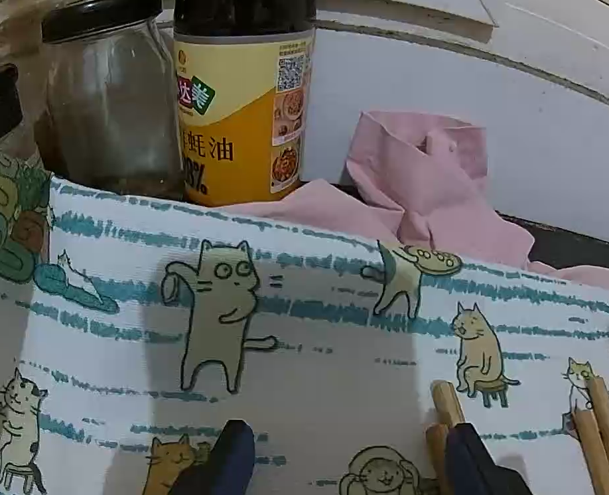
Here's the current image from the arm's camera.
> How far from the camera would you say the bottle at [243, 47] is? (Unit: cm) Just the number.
13.9
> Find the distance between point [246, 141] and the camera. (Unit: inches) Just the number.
6.5
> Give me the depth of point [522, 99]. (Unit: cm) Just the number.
19.0
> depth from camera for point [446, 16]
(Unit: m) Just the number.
0.181
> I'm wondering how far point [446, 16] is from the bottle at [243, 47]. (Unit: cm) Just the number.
11.3
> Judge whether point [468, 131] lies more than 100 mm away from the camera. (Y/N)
Y
